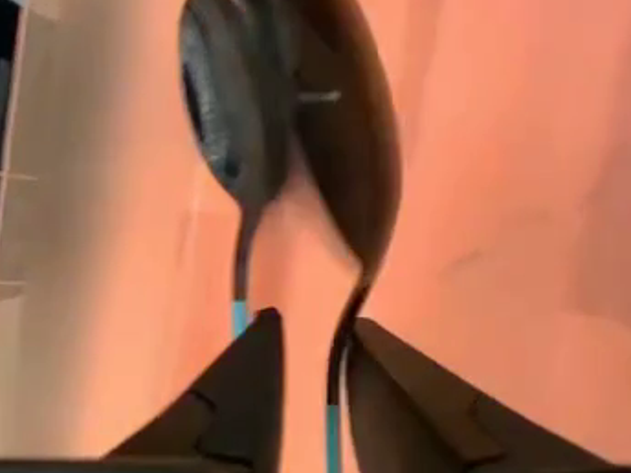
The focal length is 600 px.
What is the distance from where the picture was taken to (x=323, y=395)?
17.1 cm

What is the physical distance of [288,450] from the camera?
177mm

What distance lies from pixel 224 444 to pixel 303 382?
0.117 m

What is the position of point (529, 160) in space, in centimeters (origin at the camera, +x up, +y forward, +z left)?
(1.7, 14.0, -4.8)

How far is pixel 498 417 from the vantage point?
6.9cm

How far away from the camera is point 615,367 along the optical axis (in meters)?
0.129

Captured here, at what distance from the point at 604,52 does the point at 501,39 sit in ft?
0.075

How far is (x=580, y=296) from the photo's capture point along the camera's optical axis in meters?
0.133

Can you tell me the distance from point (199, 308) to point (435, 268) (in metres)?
0.086

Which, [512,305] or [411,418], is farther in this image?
[512,305]

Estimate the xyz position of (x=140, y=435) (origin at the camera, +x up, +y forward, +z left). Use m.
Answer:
(-0.021, 0.062, 0.019)

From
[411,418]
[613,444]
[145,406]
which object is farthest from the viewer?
[145,406]

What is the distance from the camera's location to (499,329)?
143 millimetres

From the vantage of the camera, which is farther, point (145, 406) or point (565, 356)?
point (145, 406)

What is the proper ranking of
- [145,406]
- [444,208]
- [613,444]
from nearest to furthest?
[613,444] < [444,208] < [145,406]

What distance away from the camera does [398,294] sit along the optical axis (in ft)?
0.520

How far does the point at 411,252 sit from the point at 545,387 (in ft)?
0.146

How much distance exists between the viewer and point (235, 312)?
19.1cm

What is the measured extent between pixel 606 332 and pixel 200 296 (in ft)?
0.401

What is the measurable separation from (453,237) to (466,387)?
77 mm

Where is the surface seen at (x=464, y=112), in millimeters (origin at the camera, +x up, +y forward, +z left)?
(30, 150, -36)

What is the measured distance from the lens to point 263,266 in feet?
0.606

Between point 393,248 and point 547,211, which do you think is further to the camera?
point 393,248
